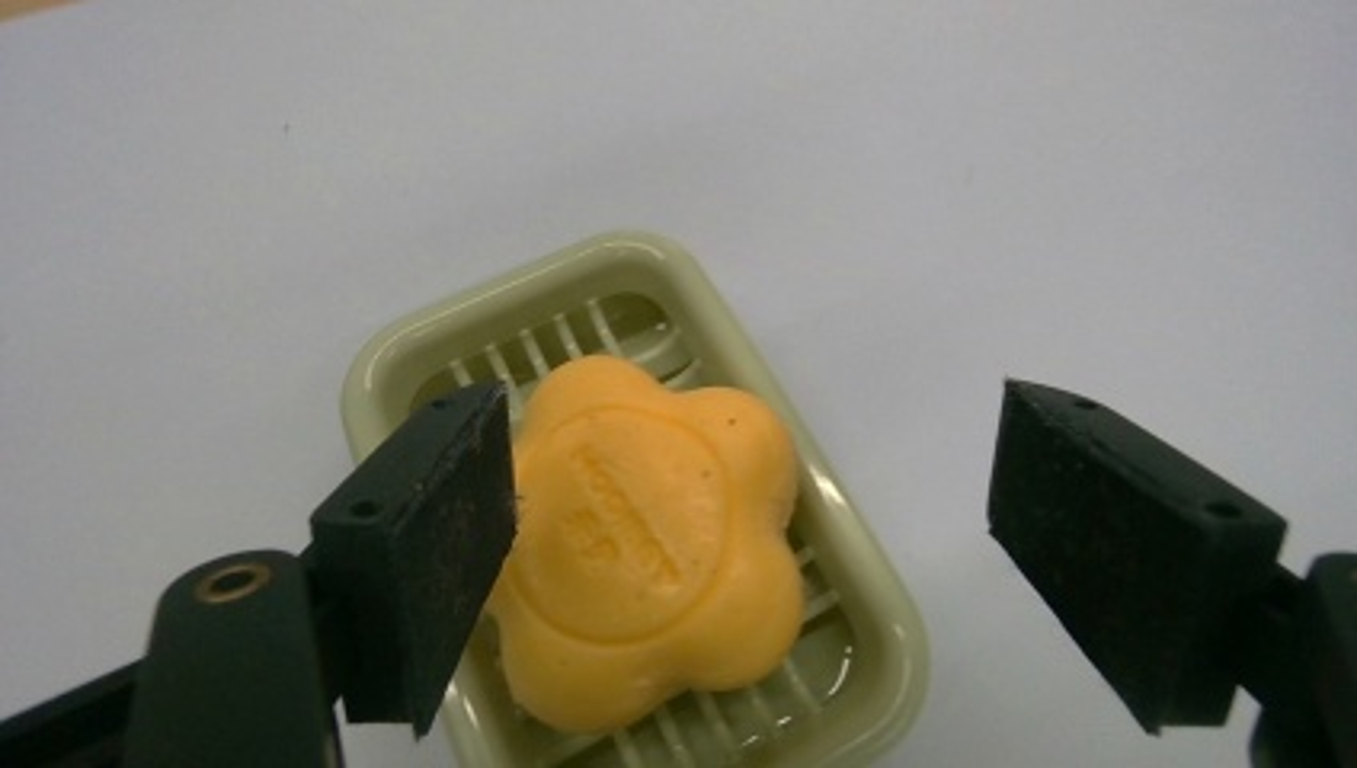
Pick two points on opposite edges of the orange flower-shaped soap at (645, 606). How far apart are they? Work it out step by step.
Physical size: about 5.8 cm
Edges: (626, 723), (680, 395)
Size in the image = sqrt((680 - 626)^2 + (723 - 395)^2) = 332 px
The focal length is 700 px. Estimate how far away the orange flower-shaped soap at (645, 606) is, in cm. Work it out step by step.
Depth = focal length * physical size / size in the image = 700 * 5.8 / 332 = 12.2 cm
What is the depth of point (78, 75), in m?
0.23
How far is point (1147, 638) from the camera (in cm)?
7.0
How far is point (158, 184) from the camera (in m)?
0.21
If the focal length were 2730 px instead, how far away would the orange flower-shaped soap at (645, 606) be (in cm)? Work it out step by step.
Depth = focal length * physical size / size in the image = 2730 * 5.8 / 332 = 47.7 cm
